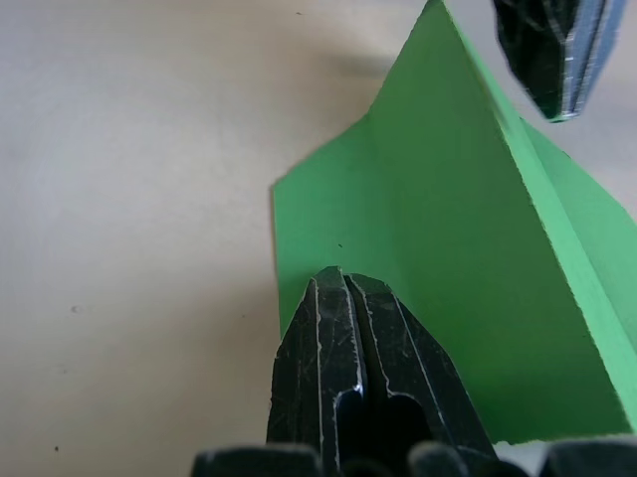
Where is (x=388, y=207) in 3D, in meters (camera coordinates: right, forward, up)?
(0.022, 0.122, 0.009)

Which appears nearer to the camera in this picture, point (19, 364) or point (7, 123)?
point (19, 364)

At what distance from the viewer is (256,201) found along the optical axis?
119mm

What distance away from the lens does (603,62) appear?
9.7 centimetres

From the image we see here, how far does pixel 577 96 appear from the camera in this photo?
9.8 centimetres

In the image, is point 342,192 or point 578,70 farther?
point 342,192

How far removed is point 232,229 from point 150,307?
0.101ft

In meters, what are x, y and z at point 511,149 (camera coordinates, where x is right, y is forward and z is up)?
(0.039, 0.078, 0.017)

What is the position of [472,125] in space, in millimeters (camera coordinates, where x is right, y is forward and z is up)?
(37, 94, 27)

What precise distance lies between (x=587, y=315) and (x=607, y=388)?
1.3 centimetres

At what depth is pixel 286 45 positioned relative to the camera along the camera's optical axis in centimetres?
15.4

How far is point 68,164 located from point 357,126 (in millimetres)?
92

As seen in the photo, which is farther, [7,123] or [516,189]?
[7,123]

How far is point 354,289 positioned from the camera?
8.4cm

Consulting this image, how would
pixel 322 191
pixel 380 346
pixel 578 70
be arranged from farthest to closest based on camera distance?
pixel 322 191 > pixel 578 70 > pixel 380 346

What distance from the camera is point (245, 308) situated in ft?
0.332

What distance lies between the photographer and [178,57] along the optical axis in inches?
5.51

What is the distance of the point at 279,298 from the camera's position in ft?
0.341

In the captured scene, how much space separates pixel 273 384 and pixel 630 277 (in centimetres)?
12.3

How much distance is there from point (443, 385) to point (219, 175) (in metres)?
0.088

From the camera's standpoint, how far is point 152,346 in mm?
93

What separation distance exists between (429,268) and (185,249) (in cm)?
6.7

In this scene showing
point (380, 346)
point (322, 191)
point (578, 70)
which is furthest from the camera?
point (322, 191)
